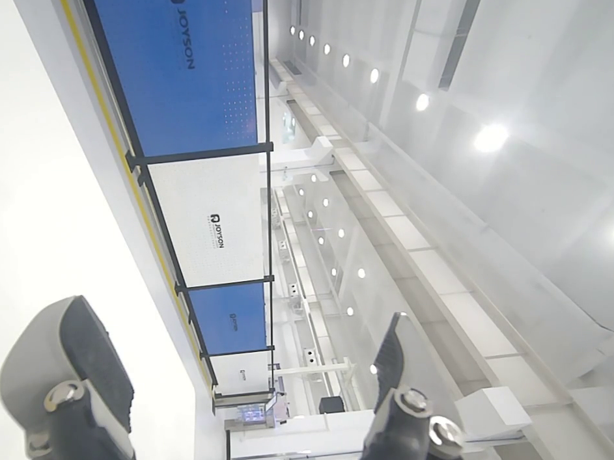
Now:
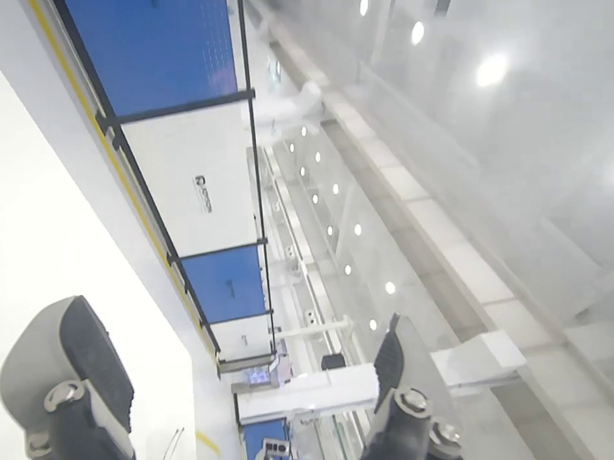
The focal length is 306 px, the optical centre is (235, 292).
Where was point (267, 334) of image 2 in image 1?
[266, 370]
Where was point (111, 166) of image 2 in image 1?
[134, 200]
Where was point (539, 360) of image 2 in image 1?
[544, 420]
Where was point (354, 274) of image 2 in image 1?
[356, 317]
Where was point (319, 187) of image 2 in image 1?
[325, 229]
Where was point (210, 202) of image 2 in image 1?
[222, 239]
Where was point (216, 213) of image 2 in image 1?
[227, 249]
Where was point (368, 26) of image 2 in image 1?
[377, 93]
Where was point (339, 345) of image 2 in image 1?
[338, 387]
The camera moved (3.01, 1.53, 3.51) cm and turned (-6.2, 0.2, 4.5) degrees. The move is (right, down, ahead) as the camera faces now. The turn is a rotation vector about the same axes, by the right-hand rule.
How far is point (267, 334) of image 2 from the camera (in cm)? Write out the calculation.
Same point in image 1: (266, 370)
Lens distortion: small
Corrected for the turn = (266, 370) rotated by (6.2, -0.2, -4.5) degrees = (269, 333)
Disparity in x = 269 - 267 = 2 px, too small to triangulate
Depth ~ 325.1 cm
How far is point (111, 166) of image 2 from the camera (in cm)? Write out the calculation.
Same point in image 1: (134, 200)
Lens distortion: small
Corrected for the turn = (134, 200) rotated by (6.2, -0.2, -4.5) degrees = (120, 171)
Disparity in x = 120 - 111 = 9 px, too small to triangulate
Depth ~ 175.4 cm
